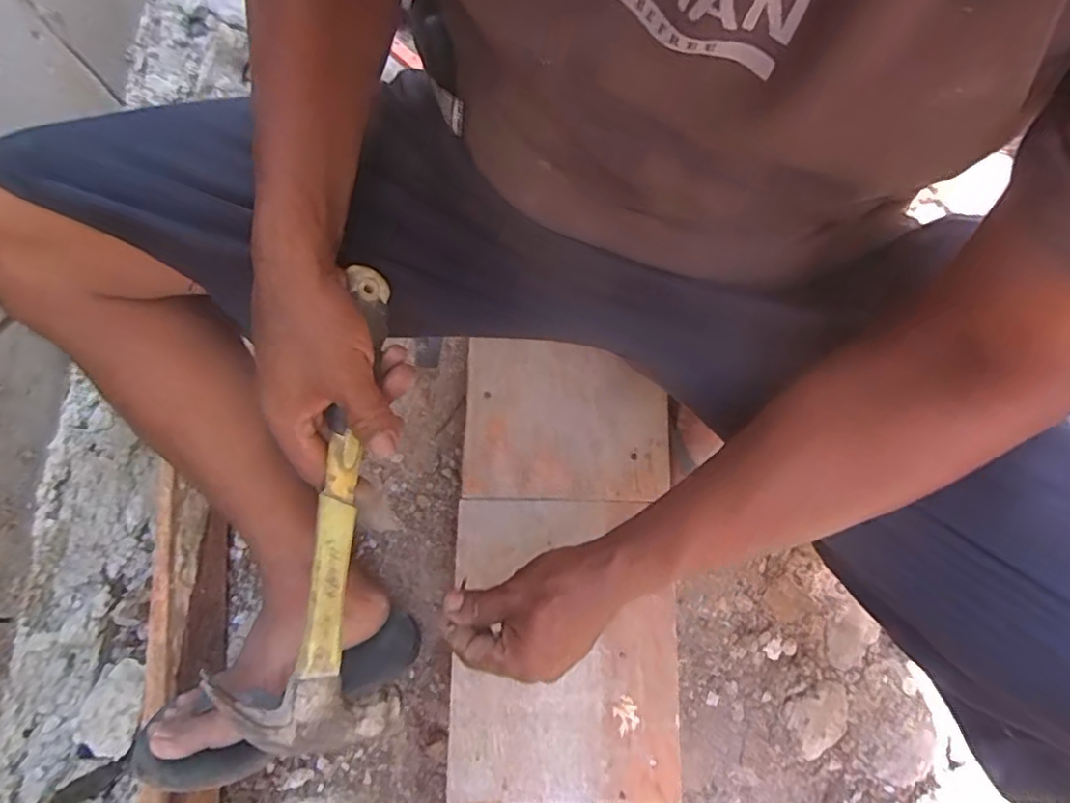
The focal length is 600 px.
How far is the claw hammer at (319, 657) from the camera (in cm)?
35.2
